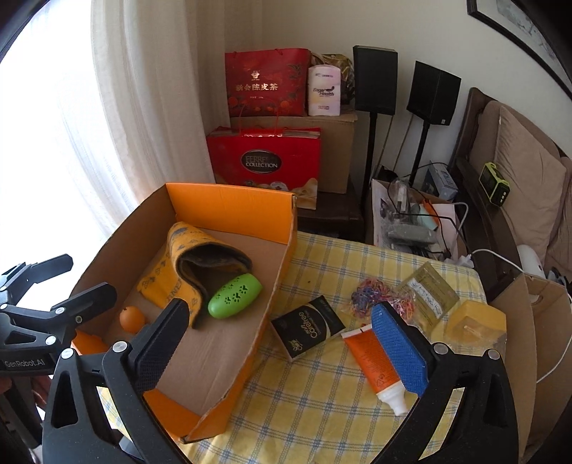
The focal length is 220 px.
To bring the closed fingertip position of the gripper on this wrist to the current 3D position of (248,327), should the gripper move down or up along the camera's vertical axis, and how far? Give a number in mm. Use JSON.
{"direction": "down", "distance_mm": 77}

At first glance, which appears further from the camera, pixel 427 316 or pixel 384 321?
pixel 427 316

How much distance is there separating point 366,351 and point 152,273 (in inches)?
12.94

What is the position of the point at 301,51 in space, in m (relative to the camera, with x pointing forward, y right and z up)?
(0.425, 0.056, 0.490)

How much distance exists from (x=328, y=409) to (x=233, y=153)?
2.023 feet

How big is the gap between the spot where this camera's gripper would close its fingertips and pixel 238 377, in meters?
0.088

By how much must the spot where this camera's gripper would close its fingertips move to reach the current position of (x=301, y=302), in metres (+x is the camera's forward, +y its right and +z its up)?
(0.154, 0.028, -0.050)

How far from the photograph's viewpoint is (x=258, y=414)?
0.603 feet

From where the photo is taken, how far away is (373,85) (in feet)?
1.669

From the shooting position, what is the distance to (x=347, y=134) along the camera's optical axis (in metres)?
0.570

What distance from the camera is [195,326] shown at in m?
0.258

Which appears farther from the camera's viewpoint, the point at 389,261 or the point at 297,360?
the point at 389,261

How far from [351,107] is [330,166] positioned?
25.8cm

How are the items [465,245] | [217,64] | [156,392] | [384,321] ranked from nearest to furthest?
[384,321] < [156,392] < [217,64] < [465,245]

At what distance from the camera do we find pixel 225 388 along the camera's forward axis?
20.3 cm

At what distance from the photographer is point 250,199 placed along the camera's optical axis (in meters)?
0.309

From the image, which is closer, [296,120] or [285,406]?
[285,406]

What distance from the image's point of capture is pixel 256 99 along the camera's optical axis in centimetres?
53.2

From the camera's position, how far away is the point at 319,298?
0.258 m

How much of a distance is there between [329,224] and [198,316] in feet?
1.642

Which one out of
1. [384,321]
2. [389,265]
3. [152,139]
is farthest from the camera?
[152,139]

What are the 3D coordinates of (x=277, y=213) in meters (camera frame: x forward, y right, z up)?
(0.309, -0.004, 0.032)

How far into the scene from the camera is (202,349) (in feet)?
0.778

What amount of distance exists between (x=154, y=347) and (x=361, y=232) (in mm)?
683

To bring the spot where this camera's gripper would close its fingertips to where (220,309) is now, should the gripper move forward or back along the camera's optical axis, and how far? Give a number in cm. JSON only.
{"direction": "forward", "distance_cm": 12.1}

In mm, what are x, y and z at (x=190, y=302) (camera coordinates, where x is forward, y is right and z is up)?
(267, -119, -87)

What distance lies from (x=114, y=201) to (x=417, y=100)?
97.3 centimetres
